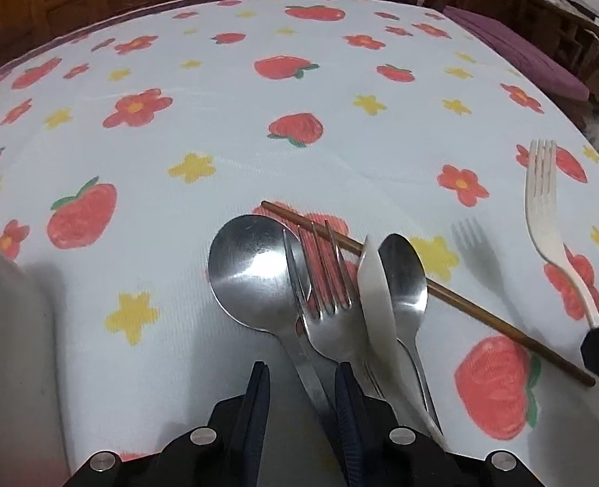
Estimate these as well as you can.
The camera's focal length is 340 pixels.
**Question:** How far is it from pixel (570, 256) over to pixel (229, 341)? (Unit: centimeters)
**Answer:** around 21.6 cm

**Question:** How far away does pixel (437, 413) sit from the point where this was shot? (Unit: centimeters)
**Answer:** around 11.8 cm

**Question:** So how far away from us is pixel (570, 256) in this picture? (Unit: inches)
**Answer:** around 6.7 in

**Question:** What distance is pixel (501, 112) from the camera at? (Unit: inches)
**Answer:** around 10.3 in

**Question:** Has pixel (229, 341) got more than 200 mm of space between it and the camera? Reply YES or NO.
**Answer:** NO

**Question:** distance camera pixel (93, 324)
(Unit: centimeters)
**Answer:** around 13.2 cm

